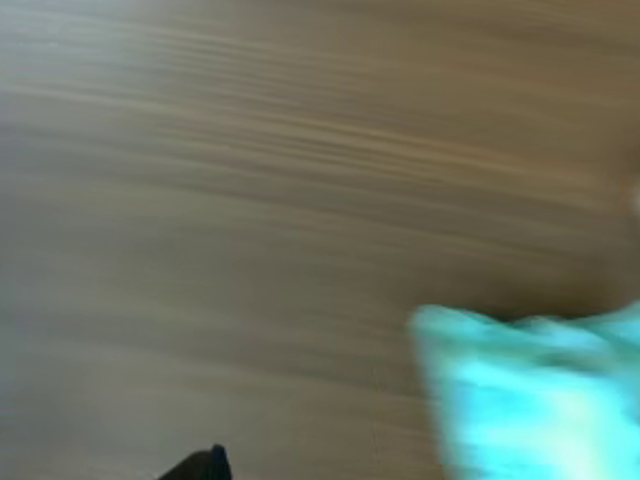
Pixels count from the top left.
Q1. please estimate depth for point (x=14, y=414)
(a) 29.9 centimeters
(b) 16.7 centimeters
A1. (a) 29.9 centimeters

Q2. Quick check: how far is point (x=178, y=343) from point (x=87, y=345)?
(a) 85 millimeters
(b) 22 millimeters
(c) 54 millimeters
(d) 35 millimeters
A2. (d) 35 millimeters

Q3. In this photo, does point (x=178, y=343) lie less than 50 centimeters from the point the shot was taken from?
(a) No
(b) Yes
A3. (b) Yes

